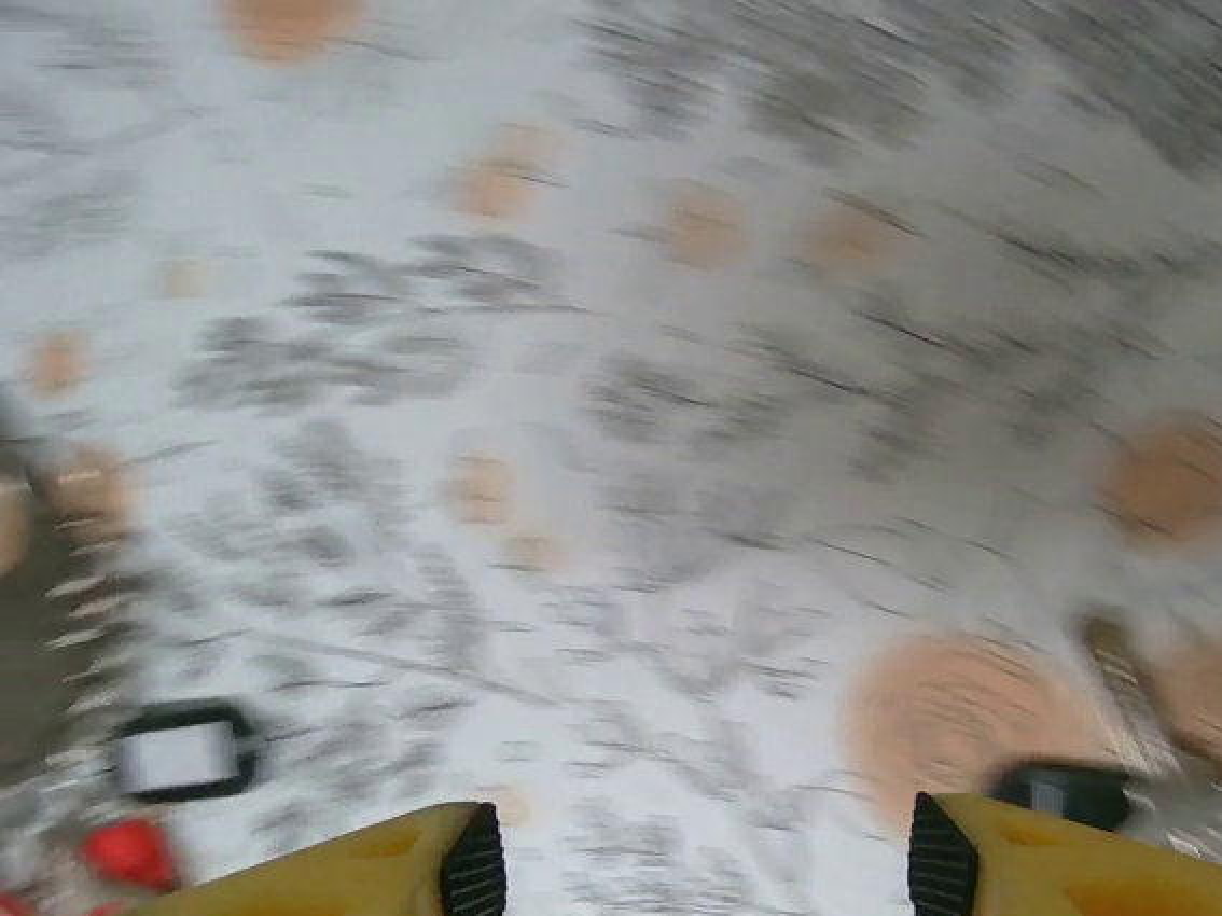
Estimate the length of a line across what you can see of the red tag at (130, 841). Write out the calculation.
True size ≈ 1.7 cm
Edge pixels: (130, 817), (130, 884)
Size in pixels = 884 - 817 = 67 px
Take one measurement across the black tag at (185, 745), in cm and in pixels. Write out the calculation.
True size ≈ 2.5 cm
Edge pixels: (181, 701), (190, 799)
Size in pixels = √((190 - 181)² + (799 - 701)²) = 98 px
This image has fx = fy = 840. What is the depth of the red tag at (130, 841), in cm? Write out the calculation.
Distance from the camera = focal length · true size / size in pixels = 840 · 1.7 / 67 = 21.3 cm
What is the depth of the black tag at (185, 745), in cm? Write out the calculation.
Distance from the camera = focal length · true size / size in pixels = 840 · 2.5 / 98 = 21.4 cm
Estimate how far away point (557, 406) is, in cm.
17.1
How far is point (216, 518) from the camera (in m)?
0.204
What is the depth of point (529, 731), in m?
0.176
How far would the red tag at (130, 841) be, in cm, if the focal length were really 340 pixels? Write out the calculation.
Distance from the camera = focal length · true size / size in pixels = 340 · 1.7 / 67 = 8.6 cm
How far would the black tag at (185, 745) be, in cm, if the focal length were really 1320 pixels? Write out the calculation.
Distance from the camera = focal length · true size / size in pixels = 1320 · 2.5 / 98 = 33.7 cm
